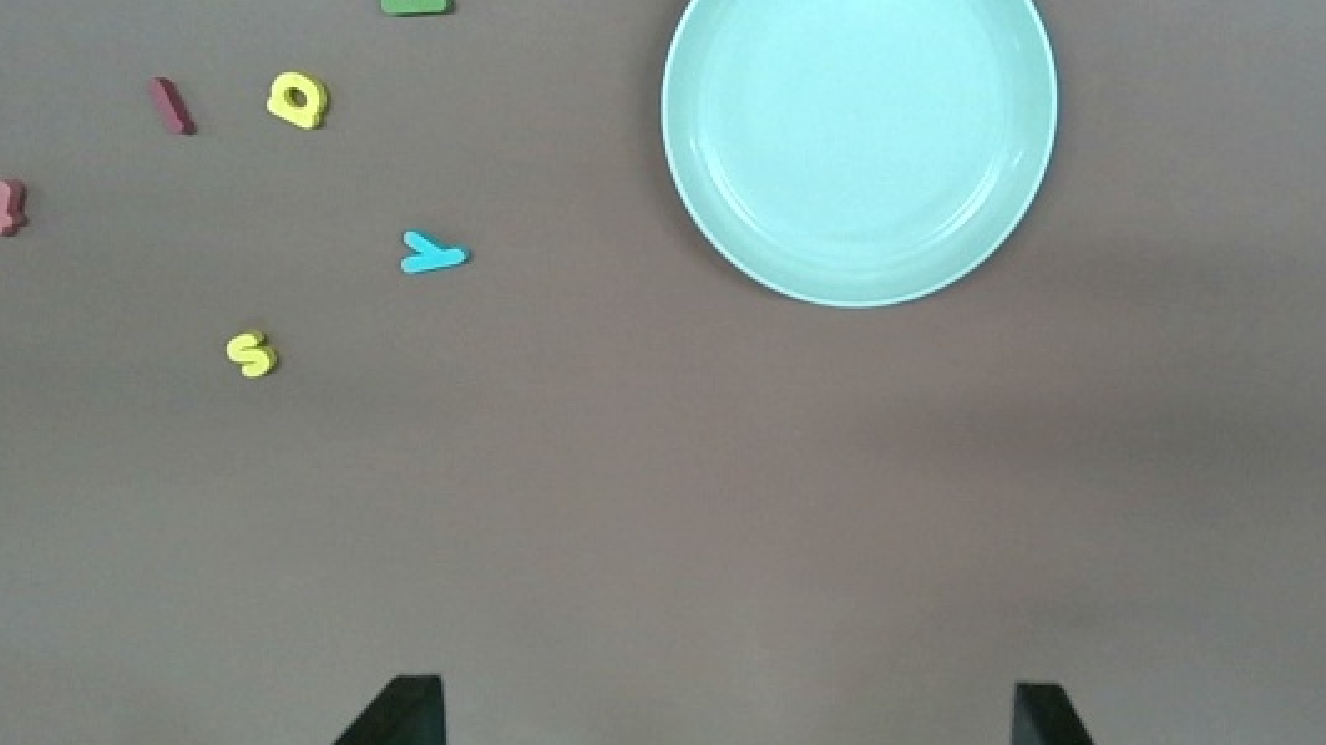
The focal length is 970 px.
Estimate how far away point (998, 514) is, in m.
0.586
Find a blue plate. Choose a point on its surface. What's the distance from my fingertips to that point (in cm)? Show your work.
Where the fingertips would meet: at (737, 703), depth ≈ 16.4 cm
Blue plate: at (863, 93), depth ≈ 49.9 cm
Ahead = object depth − fingertip depth = 49.9 − 16.4 = 33.5 cm
Right of the fingertips ≈ 4.3 cm
Down from the fingertips ≈ -19.4 cm
Straight-line distance = √(ahead² + right² + down²) = √(33.5² + 4.3² + (-19.4)²) = 38.9 cm
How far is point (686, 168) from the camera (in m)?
0.496
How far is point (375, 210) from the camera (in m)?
0.520
